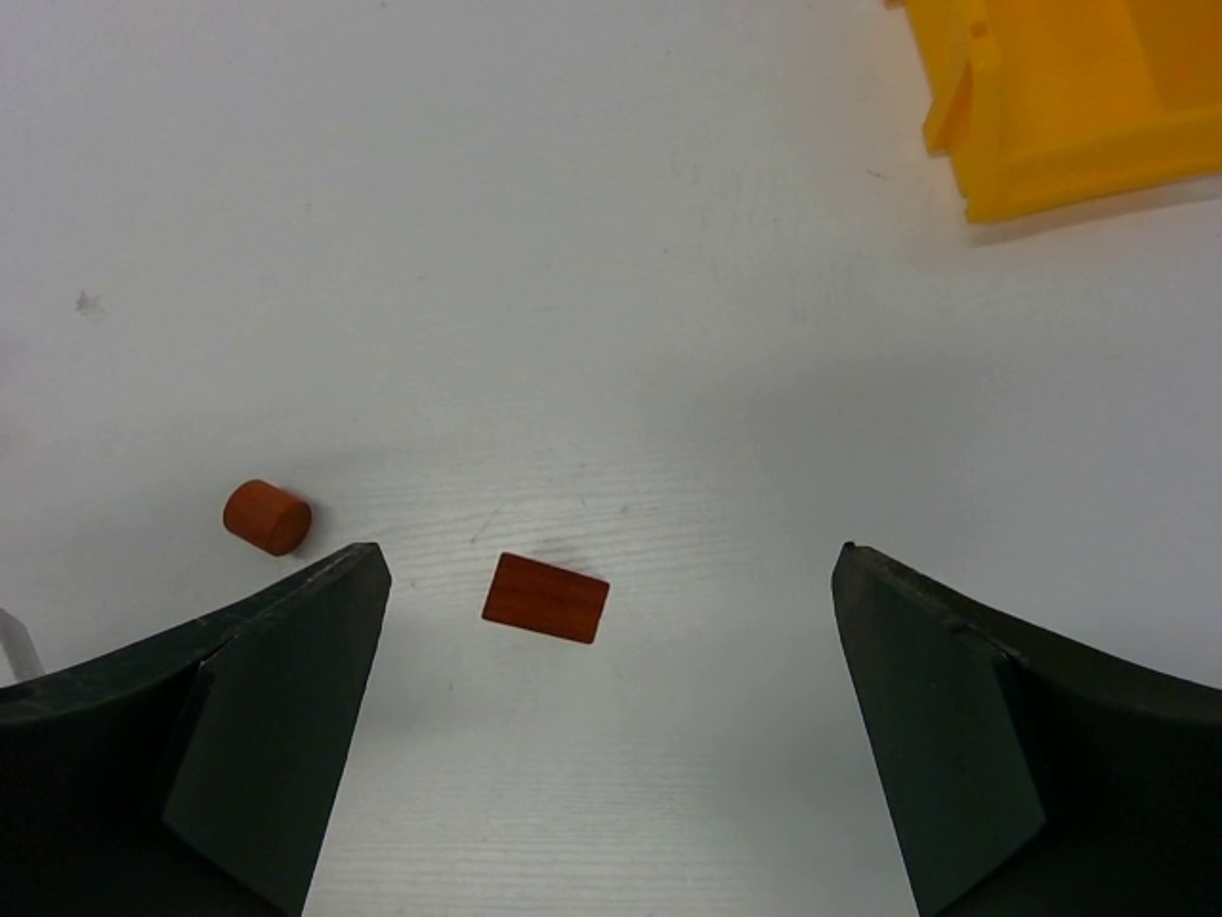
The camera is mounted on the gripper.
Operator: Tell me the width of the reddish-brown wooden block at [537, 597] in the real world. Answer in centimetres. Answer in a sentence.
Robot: The true width of the reddish-brown wooden block at [537, 597] is 2.8 centimetres.
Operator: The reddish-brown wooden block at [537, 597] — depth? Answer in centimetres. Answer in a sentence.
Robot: The camera depth at the reddish-brown wooden block at [537, 597] is 32.5 centimetres.
